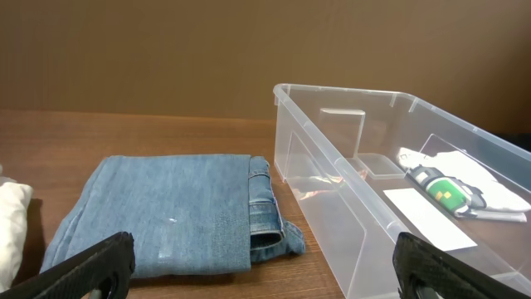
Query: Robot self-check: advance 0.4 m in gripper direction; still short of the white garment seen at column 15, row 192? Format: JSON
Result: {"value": false}
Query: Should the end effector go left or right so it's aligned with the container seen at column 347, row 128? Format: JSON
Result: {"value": "right"}
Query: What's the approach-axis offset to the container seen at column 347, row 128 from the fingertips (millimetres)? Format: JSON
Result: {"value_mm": 391}
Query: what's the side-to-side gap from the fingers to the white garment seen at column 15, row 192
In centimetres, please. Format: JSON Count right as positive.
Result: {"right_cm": -28}
